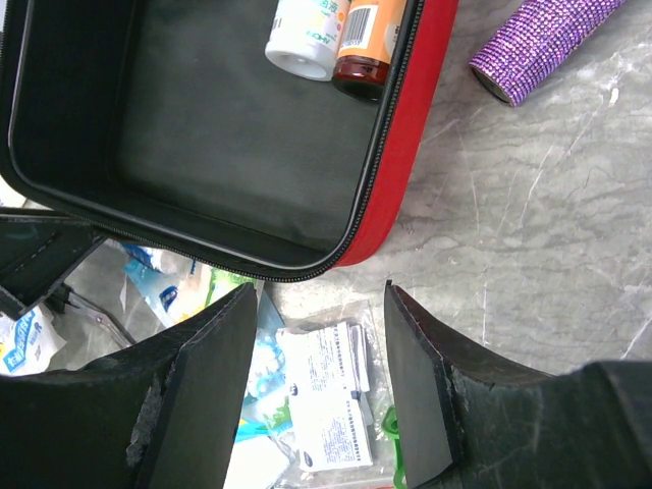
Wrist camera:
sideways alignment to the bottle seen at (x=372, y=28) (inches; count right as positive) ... 1.0
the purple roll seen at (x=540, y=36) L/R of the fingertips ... right
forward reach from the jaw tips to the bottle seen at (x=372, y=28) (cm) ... 13.9
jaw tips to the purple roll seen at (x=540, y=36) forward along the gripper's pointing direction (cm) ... 12.7
